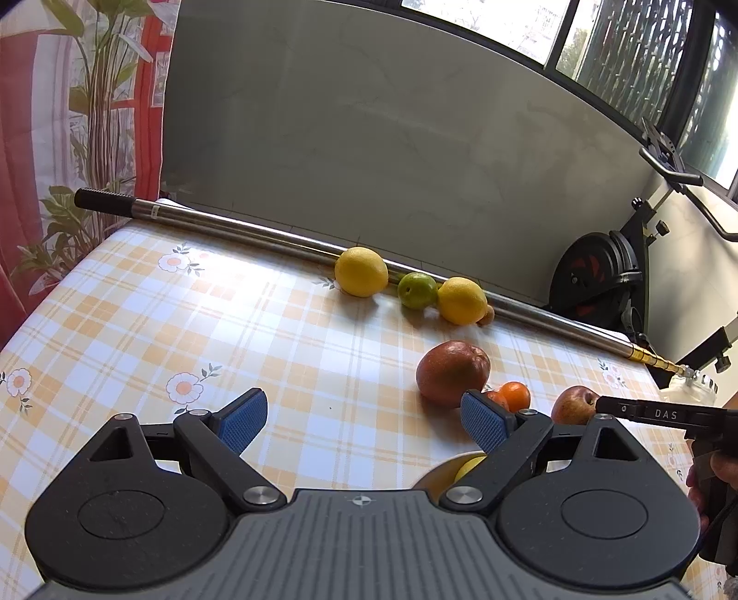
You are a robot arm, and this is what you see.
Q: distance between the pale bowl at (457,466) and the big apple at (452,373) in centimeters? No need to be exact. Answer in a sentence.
Measured point to point, the pale bowl at (457,466) and the big apple at (452,373) are 8 cm apart.
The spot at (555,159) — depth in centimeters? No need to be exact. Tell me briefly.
The depth of the spot at (555,159) is 119 cm.
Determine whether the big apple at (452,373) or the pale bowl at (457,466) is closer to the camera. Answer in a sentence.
Comparing the big apple at (452,373) and the pale bowl at (457,466), the smaller distance from the camera belongs to the pale bowl.
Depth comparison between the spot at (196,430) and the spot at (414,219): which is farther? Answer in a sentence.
Between the spot at (196,430) and the spot at (414,219), the more distant from the lens is the spot at (414,219).
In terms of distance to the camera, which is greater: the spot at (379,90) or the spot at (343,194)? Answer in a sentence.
Of the spot at (379,90) and the spot at (343,194), the one sitting further away is the spot at (343,194).
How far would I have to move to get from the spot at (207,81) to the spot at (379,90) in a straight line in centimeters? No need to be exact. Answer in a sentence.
From the spot at (207,81) to the spot at (379,90) it is 72 cm.
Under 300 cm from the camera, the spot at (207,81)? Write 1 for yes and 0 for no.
1
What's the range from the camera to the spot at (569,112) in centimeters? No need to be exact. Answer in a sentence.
The spot at (569,112) appears at a camera distance of 105 cm.
